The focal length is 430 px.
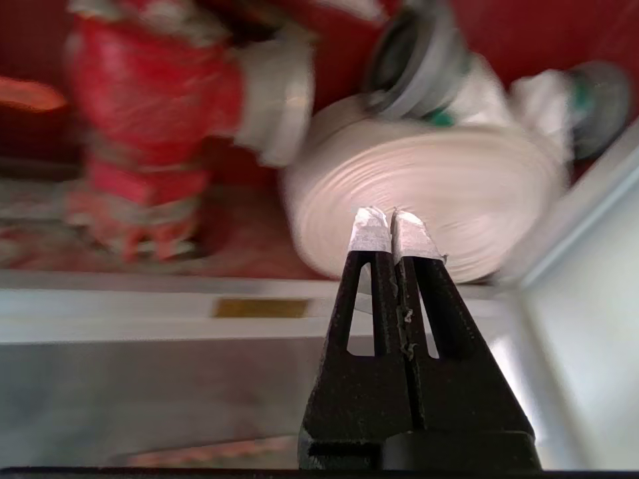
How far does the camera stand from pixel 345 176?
0.379 m

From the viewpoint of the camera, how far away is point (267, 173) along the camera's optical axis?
0.518 meters

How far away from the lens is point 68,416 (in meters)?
0.517

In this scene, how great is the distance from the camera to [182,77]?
0.293 metres

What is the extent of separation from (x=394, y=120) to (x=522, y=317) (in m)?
0.270

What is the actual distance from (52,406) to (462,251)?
1.604 feet

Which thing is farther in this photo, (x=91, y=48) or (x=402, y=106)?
(x=402, y=106)

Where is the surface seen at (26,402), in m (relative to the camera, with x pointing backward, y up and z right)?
(-0.474, -0.172, -0.307)

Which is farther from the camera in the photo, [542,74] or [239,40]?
[542,74]

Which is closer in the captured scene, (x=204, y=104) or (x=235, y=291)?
(x=204, y=104)

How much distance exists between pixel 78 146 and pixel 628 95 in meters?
0.558

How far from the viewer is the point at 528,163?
1.347ft

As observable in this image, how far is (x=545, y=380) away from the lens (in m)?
0.441

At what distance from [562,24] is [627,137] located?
151 mm

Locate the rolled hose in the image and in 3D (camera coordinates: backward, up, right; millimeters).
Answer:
(430, 193), at (-422, 46, 110)

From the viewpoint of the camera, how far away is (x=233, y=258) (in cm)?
44.2

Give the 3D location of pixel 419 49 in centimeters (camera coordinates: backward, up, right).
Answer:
(-33.0, 14.8, 7.8)

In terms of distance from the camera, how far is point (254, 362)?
0.516 meters
